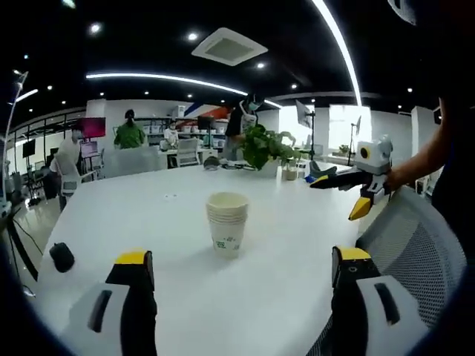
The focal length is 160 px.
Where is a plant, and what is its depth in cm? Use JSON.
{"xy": [263, 144], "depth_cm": 83.3}
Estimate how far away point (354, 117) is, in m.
4.215
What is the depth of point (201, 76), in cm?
361.9
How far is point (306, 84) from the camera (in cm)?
398.5
